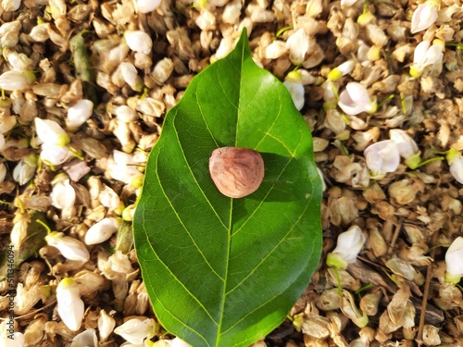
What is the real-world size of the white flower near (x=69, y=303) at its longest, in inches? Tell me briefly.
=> 0.7 inches.
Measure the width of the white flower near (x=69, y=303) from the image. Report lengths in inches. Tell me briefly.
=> About 0.3 inches, judging by the image.
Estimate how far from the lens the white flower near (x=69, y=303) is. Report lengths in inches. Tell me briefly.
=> That's 8.9 inches.
